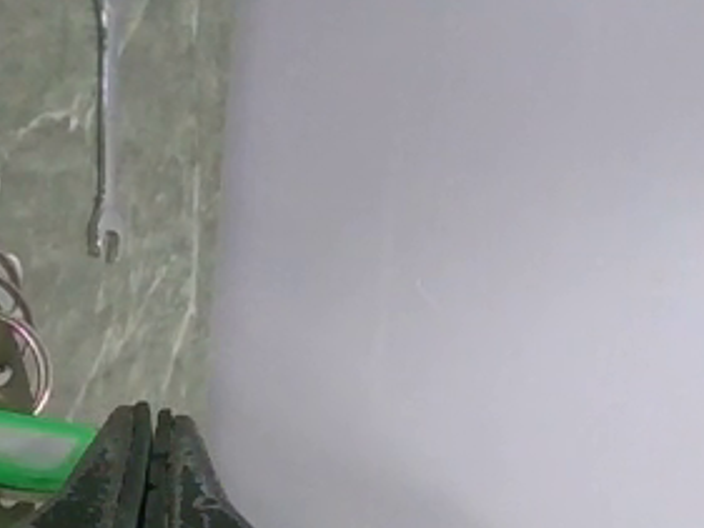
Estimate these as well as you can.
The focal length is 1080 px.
Depth-wise, the spot at [597, 33] or the spot at [219, 526]: which comes first?
=> The spot at [219, 526].
I'd like the distance from the camera to the spot at [294, 336]. No need to be exact. Spell it out.
=> Thirty-two inches.
Is it the case that the spot at [124, 213] is closer to the camera than the spot at [645, 479]?
=> Yep.
Give the depth of the spot at [449, 36] relative to the camera. No need to be exact. Spell it out.
=> Thirty-one inches.
Is the spot at [454, 58] less than 70 inches out from the lens?
=> Yep.
